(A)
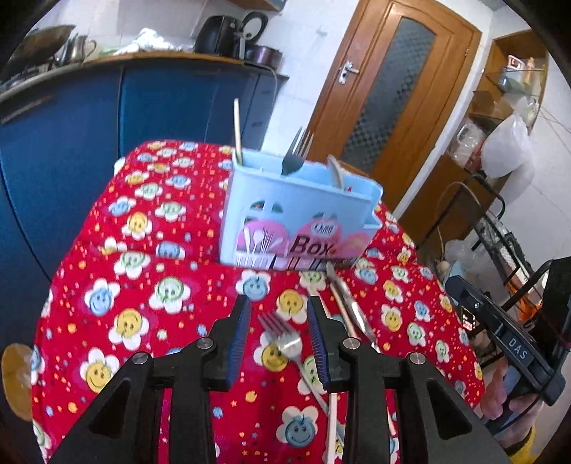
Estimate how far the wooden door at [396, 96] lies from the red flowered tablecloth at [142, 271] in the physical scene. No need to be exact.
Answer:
I get 159 centimeters.
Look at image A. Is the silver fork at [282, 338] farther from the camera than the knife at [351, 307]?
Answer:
No.
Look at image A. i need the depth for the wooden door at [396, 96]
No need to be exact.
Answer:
That's 106 centimeters.
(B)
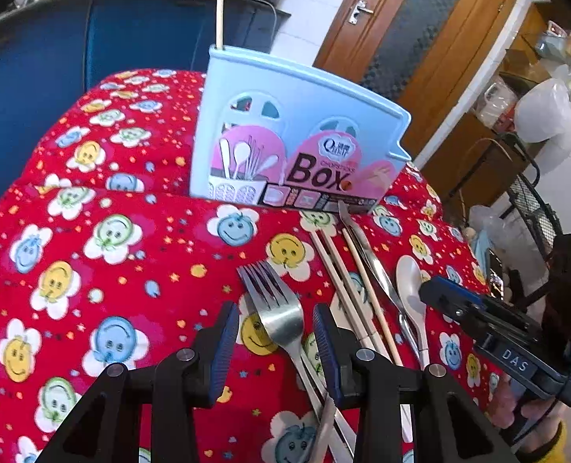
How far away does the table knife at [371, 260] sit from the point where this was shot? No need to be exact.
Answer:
Close to 19 centimeters.
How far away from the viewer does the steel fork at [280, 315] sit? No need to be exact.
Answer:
About 13 centimeters.
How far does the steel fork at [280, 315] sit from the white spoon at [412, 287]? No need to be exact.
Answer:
Approximately 12 centimeters.
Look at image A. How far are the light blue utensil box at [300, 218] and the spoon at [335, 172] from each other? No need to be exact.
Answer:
That's roughly 7 centimeters.
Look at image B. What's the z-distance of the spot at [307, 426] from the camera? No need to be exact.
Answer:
That's 10 centimeters.
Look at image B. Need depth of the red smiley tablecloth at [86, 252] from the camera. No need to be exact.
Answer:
12 centimeters.
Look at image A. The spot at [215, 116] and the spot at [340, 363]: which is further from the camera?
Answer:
The spot at [215, 116] is more distant.
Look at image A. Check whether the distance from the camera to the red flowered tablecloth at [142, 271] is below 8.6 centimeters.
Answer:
No.
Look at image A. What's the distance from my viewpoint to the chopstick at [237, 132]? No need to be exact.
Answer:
It's roughly 20 centimeters from the lens.
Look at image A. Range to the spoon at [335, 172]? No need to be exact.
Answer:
That's 23 centimeters.
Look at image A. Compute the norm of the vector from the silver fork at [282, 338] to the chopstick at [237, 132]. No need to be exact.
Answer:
They're about 20 centimeters apart.
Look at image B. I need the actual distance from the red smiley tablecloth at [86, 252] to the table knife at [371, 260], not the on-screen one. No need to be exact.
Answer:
21 centimeters
